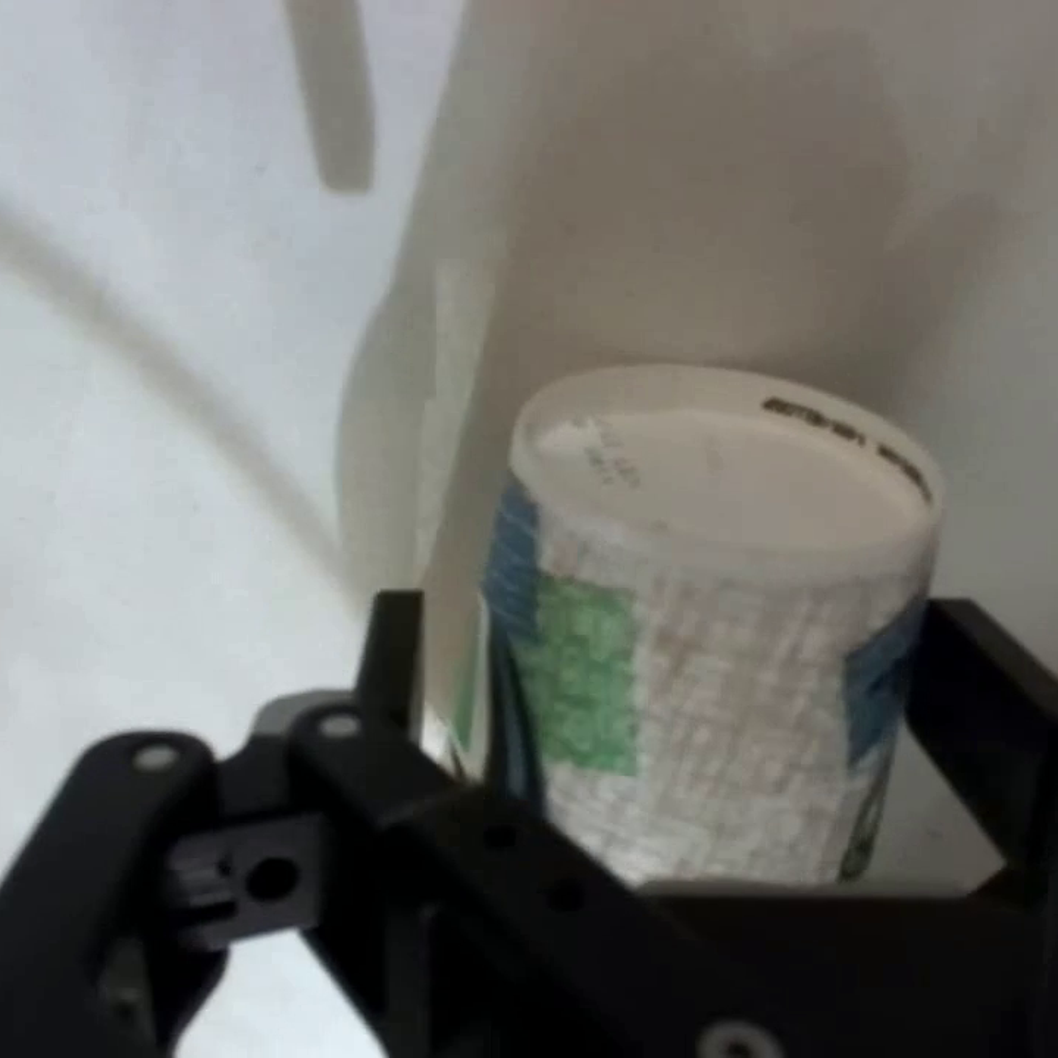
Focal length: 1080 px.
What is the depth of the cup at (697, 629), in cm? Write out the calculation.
Real size ≈ 5.7 cm
Opposite edges: (484, 587), (905, 671)
Size in the image = √((905 − 484)² + (671 − 587)²) = 429 px
Distance = focal length × real size ÷ size in the image = 1080 × 5.7 ÷ 429 = 14.3 cm
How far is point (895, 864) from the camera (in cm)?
26.3
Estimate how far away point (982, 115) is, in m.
0.152
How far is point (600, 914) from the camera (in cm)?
8.4
